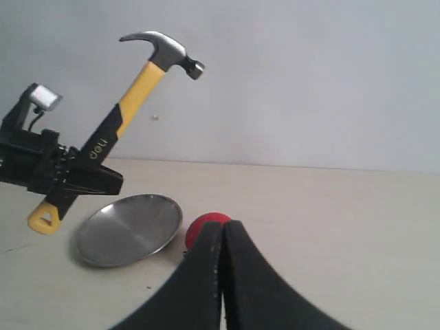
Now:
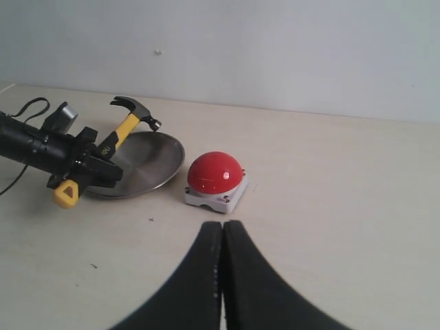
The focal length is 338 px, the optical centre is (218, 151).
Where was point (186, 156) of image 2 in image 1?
[184, 218]
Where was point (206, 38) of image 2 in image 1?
[200, 103]
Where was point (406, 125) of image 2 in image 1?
[399, 177]
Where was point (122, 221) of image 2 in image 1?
[119, 292]
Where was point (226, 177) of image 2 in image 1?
hidden
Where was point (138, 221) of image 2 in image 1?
[135, 291]
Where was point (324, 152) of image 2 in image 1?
[321, 208]
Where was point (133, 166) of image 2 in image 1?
[130, 231]
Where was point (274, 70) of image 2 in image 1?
[266, 130]
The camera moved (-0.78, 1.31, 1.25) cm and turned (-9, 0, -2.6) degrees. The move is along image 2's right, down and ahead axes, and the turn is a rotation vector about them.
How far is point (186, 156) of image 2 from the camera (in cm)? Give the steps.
In image 1: (184, 218)
Lens distortion: small
Corrected for the turn = (184, 218) rotated by (9, 0, 2.6) degrees = (183, 163)
Parallax in y = 163 - 156 = 7 px, too small to triangulate
Estimated depth: about 68.4 cm
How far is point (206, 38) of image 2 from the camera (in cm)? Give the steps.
In image 1: (200, 103)
Lens distortion: small
Corrected for the turn = (200, 103) rotated by (9, 0, 2.6) degrees = (203, 46)
Parallax in y = 46 - 38 = 8 px, too small to triangulate
Estimated depth: about 75.3 cm
